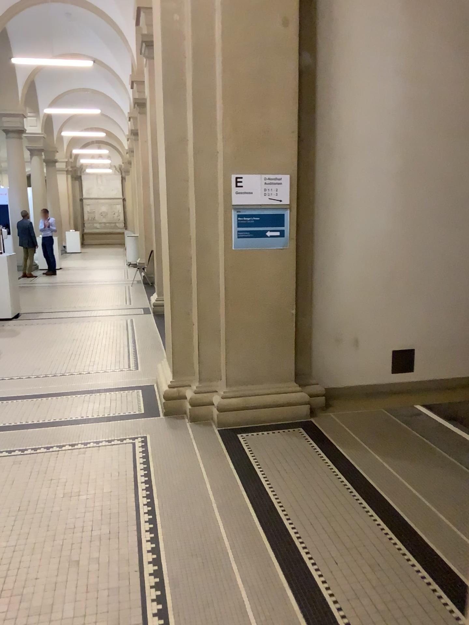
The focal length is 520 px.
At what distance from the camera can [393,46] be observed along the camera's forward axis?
4.00 meters

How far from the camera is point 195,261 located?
392 centimetres

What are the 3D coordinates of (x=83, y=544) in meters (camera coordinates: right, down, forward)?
(-0.72, 1.11, 2.46)

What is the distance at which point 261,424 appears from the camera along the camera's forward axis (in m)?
3.82

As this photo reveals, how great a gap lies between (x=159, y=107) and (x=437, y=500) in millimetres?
3191

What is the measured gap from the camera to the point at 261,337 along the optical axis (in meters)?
3.86

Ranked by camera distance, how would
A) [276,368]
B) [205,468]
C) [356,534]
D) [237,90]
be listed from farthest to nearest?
[276,368] > [237,90] > [205,468] > [356,534]

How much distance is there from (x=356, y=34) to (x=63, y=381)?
12.5 feet

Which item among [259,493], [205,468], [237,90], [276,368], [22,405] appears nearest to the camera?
[259,493]

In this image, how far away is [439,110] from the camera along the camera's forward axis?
13.7 feet

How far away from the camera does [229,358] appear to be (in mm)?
3879

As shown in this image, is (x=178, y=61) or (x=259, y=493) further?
(x=178, y=61)

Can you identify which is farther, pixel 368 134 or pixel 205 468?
pixel 368 134

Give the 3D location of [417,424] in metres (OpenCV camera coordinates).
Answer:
(1.33, 0.83, 3.80)

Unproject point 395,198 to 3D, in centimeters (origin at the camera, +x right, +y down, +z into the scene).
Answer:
(130, -92, 422)

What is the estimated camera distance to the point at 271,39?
3508 mm

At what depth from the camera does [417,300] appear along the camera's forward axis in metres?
4.41

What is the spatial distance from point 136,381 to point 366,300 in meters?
2.18

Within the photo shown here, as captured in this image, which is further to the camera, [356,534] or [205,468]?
[205,468]

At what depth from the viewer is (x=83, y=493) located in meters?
2.92

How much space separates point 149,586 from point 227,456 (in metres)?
1.21

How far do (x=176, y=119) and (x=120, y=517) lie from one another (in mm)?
2710

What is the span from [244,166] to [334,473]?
2116 millimetres
